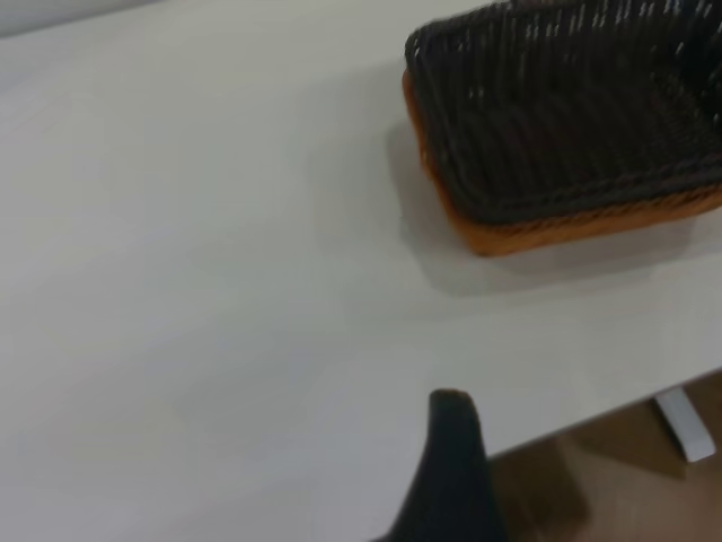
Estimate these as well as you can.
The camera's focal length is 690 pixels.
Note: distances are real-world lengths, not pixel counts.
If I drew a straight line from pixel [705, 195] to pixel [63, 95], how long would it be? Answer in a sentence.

The Euclidean distance from pixel [705, 195] to pixel [63, 95] measures 0.593 metres.

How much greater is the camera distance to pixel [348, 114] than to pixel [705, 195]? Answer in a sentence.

Pixel [348, 114] is farther from the camera than pixel [705, 195] by 0.146 metres.

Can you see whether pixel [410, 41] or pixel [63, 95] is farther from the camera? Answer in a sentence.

When pixel [410, 41] and pixel [63, 95] are compared by camera distance, the farther is pixel [63, 95].

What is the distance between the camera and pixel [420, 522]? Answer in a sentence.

In camera coordinates, pixel [420, 522] has a depth of 0.085 metres.

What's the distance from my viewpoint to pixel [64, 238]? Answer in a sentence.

From where the picture was taken, pixel [64, 238] is about 0.614 metres away.

